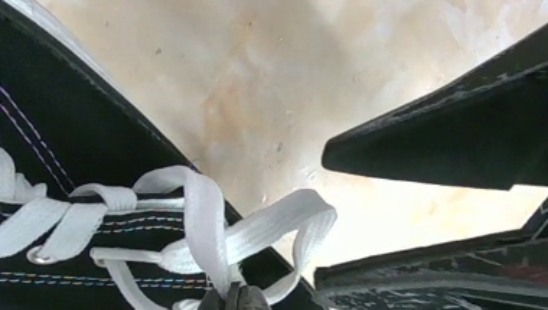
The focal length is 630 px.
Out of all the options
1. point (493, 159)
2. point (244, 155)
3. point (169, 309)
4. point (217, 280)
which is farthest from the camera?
point (244, 155)

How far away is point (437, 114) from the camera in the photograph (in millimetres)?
176

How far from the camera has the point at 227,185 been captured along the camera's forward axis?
0.746ft

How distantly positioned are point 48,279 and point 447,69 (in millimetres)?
194

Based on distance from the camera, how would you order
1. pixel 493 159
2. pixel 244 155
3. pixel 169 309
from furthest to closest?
pixel 244 155 → pixel 493 159 → pixel 169 309

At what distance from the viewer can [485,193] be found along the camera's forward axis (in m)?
0.315

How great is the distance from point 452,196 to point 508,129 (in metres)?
0.127

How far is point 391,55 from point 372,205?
63mm

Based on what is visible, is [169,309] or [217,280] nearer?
[217,280]

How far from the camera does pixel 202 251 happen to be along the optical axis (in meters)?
0.139

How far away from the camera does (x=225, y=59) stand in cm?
21.5

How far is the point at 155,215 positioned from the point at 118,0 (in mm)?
72

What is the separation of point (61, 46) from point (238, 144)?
0.082 m

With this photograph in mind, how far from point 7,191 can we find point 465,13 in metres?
0.208

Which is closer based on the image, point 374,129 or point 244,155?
point 374,129

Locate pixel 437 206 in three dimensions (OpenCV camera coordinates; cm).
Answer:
(7.7, 2.5, 29.8)

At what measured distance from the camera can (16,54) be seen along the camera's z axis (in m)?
0.150

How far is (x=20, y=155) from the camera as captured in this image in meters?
0.156

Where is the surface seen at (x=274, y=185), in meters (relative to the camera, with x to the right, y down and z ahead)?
(0.000, 0.012, 0.240)

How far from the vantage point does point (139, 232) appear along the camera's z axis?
0.508 feet

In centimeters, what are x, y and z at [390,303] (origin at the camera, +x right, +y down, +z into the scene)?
(3.2, 4.1, 16.9)

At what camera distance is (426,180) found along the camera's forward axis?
0.202 meters

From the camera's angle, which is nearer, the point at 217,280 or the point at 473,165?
the point at 217,280
